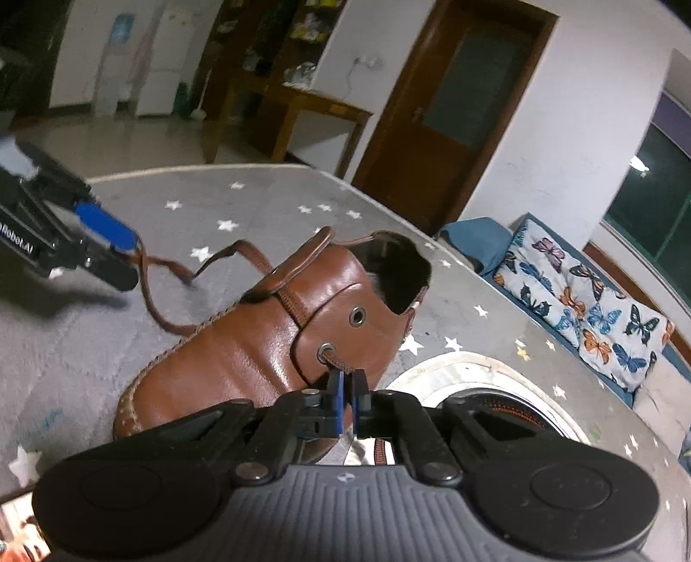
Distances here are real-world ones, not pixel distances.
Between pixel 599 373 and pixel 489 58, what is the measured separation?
86.36 inches

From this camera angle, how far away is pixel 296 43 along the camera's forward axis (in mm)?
2423

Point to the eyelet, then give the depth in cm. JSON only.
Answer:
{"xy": [326, 347], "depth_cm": 16.4}

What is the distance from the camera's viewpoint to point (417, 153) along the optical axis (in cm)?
225.6

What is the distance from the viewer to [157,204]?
0.321m

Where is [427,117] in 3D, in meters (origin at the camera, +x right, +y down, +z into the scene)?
(0.626, -1.393, 2.119)

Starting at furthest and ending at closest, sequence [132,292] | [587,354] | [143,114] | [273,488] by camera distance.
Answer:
[143,114]
[587,354]
[132,292]
[273,488]

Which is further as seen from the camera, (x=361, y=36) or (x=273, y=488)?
(x=361, y=36)

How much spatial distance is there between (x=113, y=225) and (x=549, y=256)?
5.862ft

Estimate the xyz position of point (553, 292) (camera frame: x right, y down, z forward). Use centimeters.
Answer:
(106.9, -3.7, 140.4)

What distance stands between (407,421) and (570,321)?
5.593ft

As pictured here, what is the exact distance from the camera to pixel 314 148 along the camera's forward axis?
2.520 m

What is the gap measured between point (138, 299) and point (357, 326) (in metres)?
0.170

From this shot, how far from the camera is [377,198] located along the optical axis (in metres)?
2.535

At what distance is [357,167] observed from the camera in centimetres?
233.2

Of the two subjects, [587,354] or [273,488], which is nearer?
[273,488]

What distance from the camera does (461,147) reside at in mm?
2043

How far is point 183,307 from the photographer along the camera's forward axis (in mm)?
225
